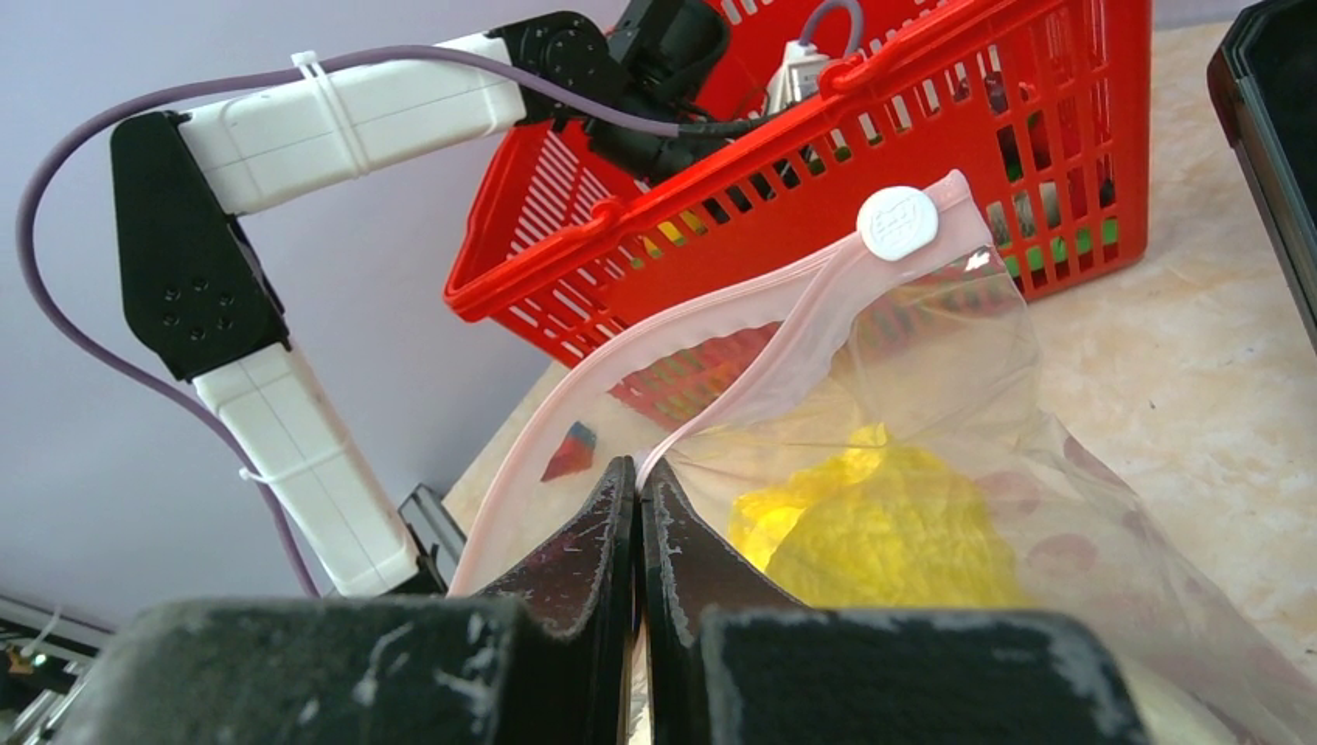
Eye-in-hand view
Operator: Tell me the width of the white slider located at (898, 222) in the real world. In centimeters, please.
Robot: approx. 1.7 centimeters
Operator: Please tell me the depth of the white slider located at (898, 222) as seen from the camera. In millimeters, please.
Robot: approx. 141 millimeters
